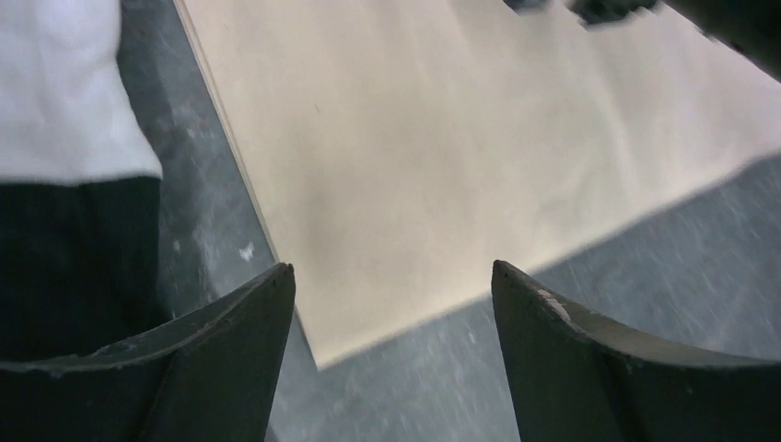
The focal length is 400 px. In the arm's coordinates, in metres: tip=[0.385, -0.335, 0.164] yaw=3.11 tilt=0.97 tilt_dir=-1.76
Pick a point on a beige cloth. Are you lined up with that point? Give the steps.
Beige cloth: at (462, 135)
Where the gripper would land if lowered vertically: (350, 261)
Gap right in the picture: about 0.090 m
Gap up in the picture: about 0.099 m
Picture right, in the arm's axes = (cos(yaw), sin(yaw)) = (cos(3.11), sin(3.11)) = (-1.000, 0.032)
Picture up, in the arm's axes = (-sin(yaw), cos(yaw)) = (-0.032, -1.000)
Move = gap right * picture right + gap up * picture up = 0.090 * (-1.000, 0.032) + 0.099 * (-0.032, -1.000) = (-0.093, -0.096) m
Target = tip + move = (0.385, -0.335) + (-0.093, -0.096) = (0.292, -0.431) m
Length of the move = sqrt((-0.093)^2 + (-0.096)^2) = 0.134 m
Lined up (within 0.02 m)? 0.134 >= 0.02, so no
